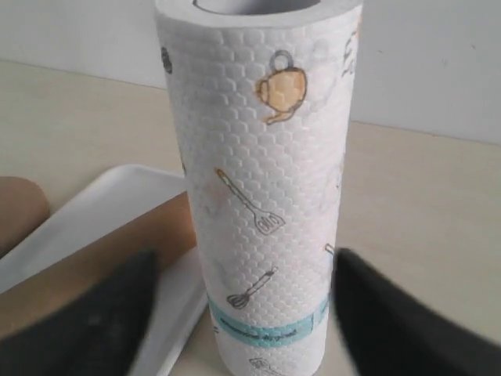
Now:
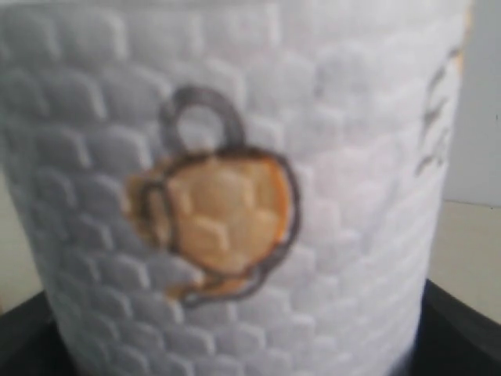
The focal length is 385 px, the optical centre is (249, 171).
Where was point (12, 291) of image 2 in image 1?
[50, 186]
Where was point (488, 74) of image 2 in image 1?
[444, 30]
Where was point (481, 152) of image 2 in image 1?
[431, 93]
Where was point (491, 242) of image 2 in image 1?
[429, 162]
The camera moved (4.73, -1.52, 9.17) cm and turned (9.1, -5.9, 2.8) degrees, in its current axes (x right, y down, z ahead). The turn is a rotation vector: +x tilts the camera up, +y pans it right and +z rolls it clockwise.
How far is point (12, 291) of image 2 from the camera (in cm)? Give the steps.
Same point in image 1: (50, 186)
Lens distortion: small
Corrected for the turn = (50, 186) rotated by (-9.1, 5.9, -2.8) degrees = (97, 255)
Parallax in x = 97 - 12 = 85 px
Pixels from centre = 97 - 249 = -152 px
Depth = (focal length × move right - pixels from centre × move ahead) / parallax = (385 × 4.73 - (-152) × 9.17) / 85 = (1821.05 - (-1393.84)) / 85 = 3214.89 / 85 = 37.8 cm
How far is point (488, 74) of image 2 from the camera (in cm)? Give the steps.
Same point in image 1: (444, 30)
Lens distortion: small
Corrected for the turn = (444, 30) rotated by (-9.1, 5.9, -2.8) degrees = (480, 80)
Parallax in x = 480 - 488 = -8 px, too small to triangulate
Depth by eye ≈ 36.7 cm
